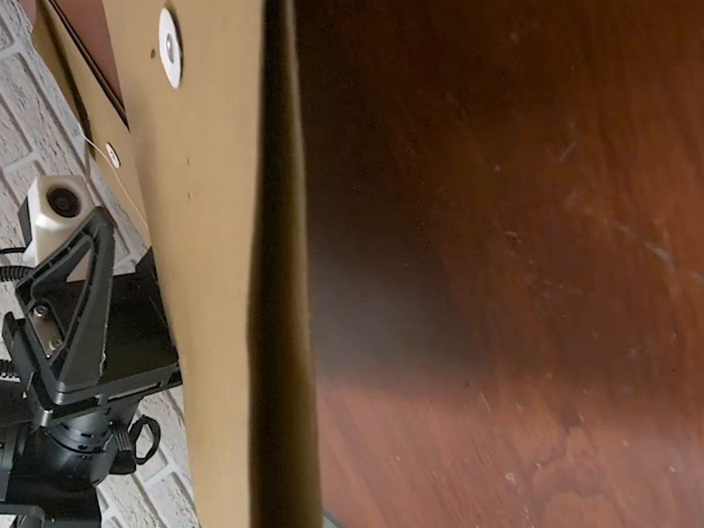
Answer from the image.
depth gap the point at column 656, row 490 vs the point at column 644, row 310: 1 in.
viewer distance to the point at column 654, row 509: 6 in.
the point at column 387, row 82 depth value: 6 in.
